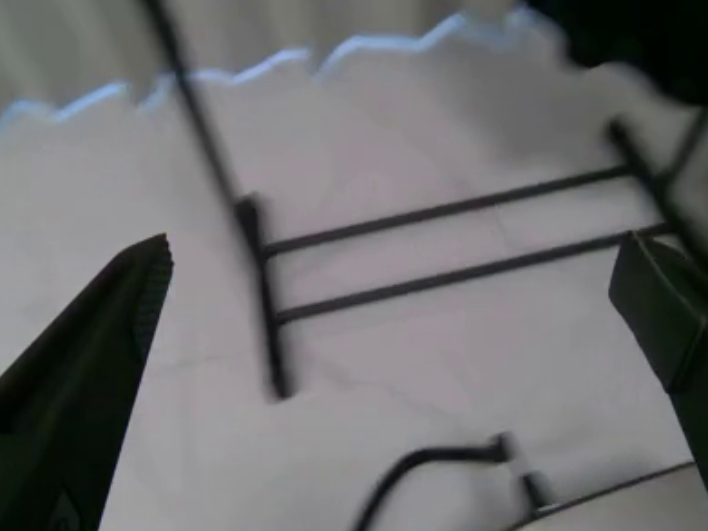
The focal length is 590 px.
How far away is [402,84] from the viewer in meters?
1.263

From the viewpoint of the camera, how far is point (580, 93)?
1213mm

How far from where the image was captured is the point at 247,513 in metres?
0.803

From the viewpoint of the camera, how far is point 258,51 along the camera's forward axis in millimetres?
1299

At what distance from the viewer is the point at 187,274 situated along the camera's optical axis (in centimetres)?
102.7

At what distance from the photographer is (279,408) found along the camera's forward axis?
88.3cm

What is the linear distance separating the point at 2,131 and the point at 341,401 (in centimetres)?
97.3

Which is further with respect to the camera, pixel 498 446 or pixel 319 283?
pixel 319 283

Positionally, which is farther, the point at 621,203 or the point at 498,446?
the point at 621,203

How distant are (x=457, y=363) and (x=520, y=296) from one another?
0.162 meters

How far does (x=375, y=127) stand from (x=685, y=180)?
1.919 feet

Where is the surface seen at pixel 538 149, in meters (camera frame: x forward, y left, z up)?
(1.139, -0.355, 0.223)

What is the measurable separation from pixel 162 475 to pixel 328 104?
2.598ft

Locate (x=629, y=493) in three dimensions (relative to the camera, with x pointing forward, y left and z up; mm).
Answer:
(554, -259, -215)

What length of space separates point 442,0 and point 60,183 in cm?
89.4

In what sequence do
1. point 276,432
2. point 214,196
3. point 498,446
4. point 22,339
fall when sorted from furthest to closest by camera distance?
1. point 214,196
2. point 22,339
3. point 276,432
4. point 498,446

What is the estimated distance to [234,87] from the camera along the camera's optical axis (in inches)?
51.05

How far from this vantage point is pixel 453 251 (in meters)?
1.023

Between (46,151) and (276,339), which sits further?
(46,151)

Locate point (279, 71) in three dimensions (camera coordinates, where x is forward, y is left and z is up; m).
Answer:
(1.314, 0.166, 0.432)

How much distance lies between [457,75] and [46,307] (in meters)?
0.929

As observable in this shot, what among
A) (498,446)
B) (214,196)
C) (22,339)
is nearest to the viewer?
(498,446)

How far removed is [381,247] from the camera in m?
1.037
